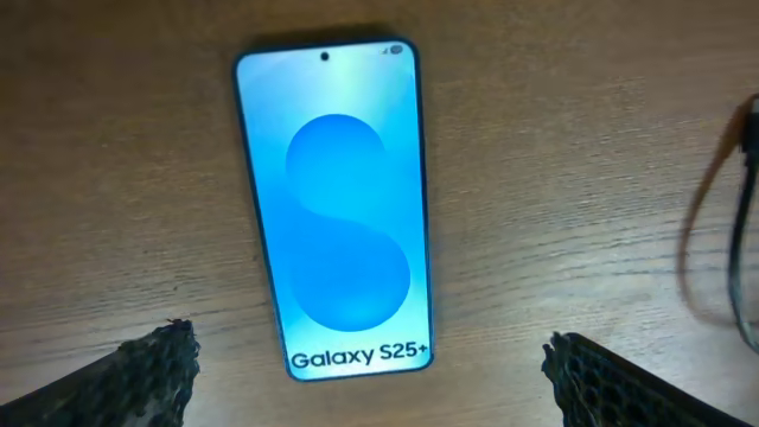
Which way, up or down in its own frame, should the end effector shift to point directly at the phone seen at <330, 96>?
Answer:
Up.
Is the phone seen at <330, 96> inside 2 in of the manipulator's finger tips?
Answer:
No.
